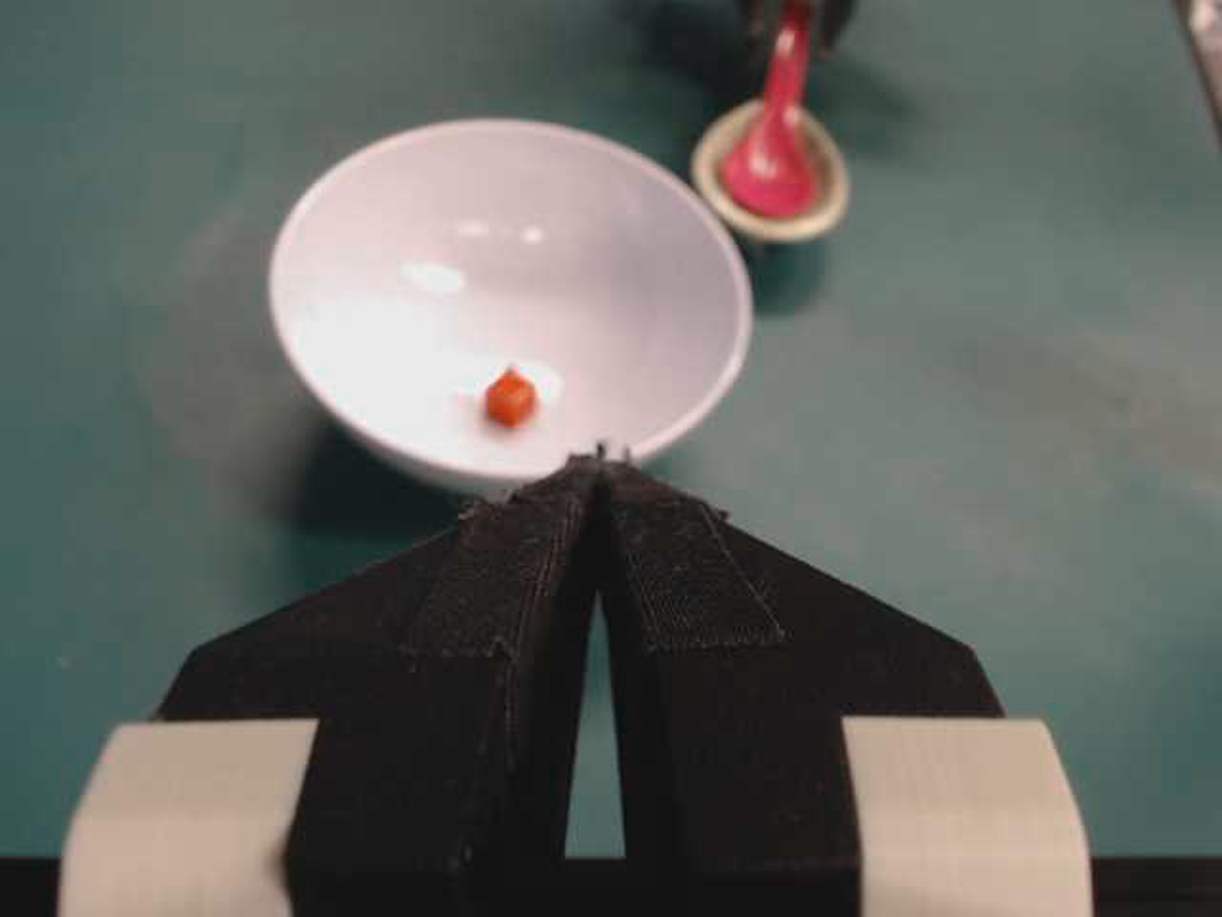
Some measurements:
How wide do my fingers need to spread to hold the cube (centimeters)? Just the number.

1.4

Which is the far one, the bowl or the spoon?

spoon

